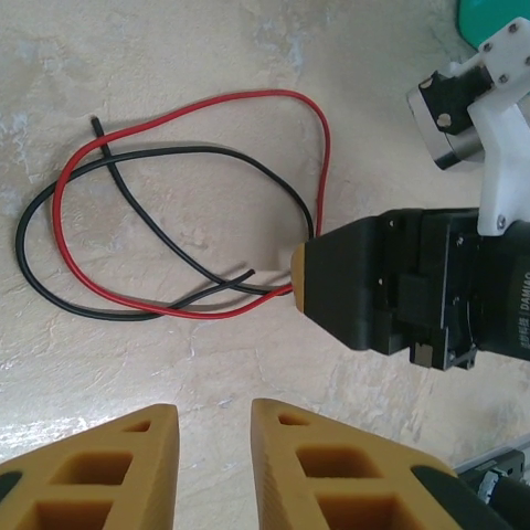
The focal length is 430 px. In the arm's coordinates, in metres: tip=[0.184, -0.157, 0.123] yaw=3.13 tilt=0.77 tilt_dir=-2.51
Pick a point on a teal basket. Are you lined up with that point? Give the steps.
Teal basket: pixel (480, 17)
Going straight down, the gripper lands at: (50, 338)
Error right in the picture ≈ 0.339 m
Error up in the picture ≈ 0.232 m
Picture right, in the arm's axes = (cos(yaw), sin(yaw)) = (cos(3.13), sin(3.13)) = (-1.000, 0.012)
Picture up, in the arm's axes = (-sin(yaw), cos(yaw)) = (-0.012, -1.000)
Move = error right · picture right + error up · picture up = 0.339 · (-1.000, 0.012) + 0.232 · (-0.012, -1.000) = (-0.342, -0.228) m
Goal = tip + move = (0.184, -0.157) + (-0.342, -0.228) = (-0.158, -0.385) m
Length of the move = √((-0.342)² + (-0.228)²) = 0.411 m
Lined up (within 0.02 m)? 0.411 ≥ 0.02, so no
